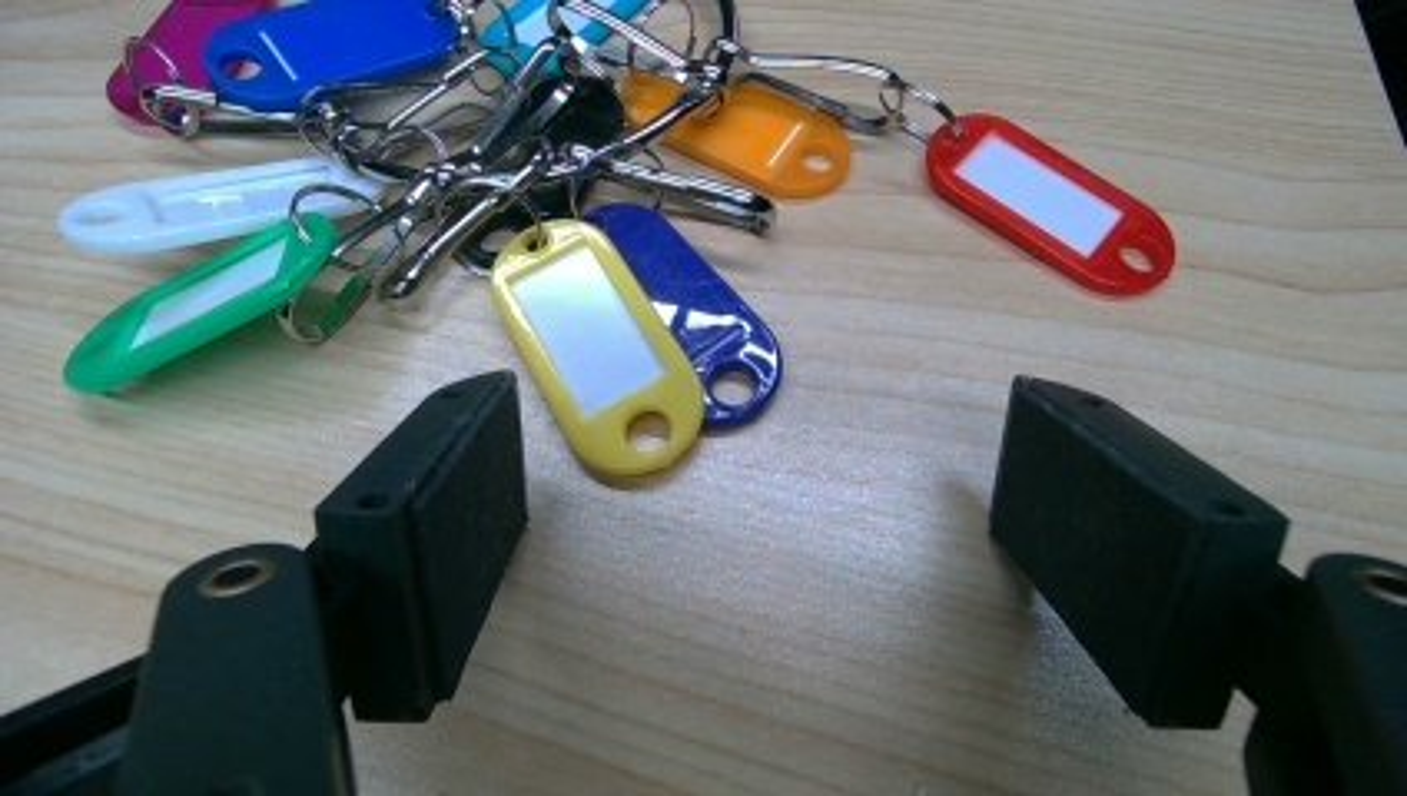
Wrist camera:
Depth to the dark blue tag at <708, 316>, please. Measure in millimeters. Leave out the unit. 117
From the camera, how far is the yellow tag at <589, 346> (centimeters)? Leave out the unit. 11.2
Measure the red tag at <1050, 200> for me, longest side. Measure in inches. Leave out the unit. 1.9
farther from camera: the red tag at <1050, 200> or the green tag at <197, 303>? red tag
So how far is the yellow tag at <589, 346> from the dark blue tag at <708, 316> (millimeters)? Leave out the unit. 20
